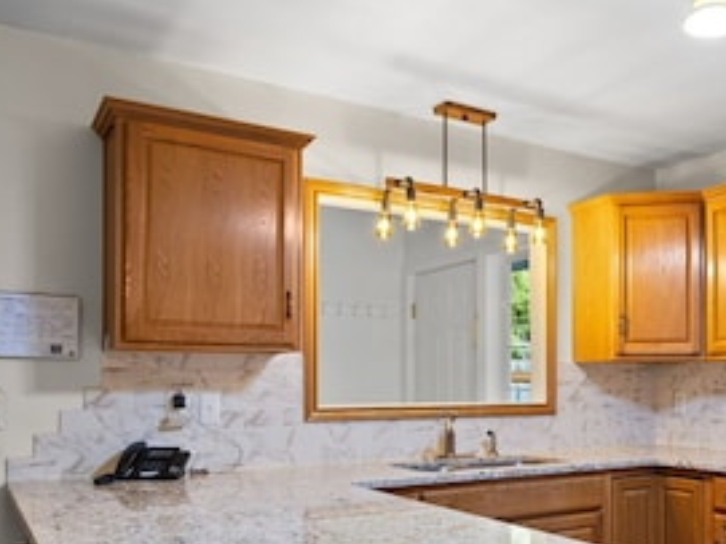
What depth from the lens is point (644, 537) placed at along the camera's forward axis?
3368 millimetres

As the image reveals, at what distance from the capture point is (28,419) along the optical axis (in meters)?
3.04

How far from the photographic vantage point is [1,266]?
121 inches

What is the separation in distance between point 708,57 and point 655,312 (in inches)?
48.9

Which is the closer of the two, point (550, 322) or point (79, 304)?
point (79, 304)

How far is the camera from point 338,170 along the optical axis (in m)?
3.68

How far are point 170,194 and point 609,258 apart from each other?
201cm

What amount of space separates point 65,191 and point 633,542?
2573 millimetres

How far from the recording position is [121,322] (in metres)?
2.95

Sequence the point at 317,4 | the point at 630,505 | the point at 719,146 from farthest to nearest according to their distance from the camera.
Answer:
1. the point at 719,146
2. the point at 630,505
3. the point at 317,4

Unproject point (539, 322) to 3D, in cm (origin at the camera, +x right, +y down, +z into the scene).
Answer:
(88, 25, 404)

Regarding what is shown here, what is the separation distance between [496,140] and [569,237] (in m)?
0.62

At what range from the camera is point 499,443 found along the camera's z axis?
3.83 m

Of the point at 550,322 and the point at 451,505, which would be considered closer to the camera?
the point at 451,505

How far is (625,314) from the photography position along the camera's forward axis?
3827 millimetres

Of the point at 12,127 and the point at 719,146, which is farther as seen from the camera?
the point at 719,146

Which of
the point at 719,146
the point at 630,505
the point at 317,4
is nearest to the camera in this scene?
the point at 317,4

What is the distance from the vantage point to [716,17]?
1867 mm

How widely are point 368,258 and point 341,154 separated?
0.46 metres

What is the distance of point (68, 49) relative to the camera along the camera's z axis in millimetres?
3259

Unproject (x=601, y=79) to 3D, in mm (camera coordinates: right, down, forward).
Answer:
(942, -749, 3247)

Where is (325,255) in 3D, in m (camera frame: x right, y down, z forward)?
(-0.13, -0.06, 3.67)

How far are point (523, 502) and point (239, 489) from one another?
1104 mm
